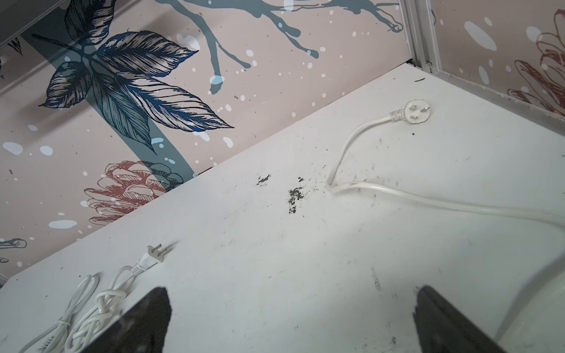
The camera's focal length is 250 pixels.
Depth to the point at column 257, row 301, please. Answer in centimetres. about 28 centimetres
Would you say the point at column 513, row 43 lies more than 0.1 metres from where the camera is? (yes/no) yes
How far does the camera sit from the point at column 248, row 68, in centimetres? about 51 centimetres
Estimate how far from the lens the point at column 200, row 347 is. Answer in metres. about 0.28 metres
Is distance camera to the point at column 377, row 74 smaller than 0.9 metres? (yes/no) yes
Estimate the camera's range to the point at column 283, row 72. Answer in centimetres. about 51 centimetres
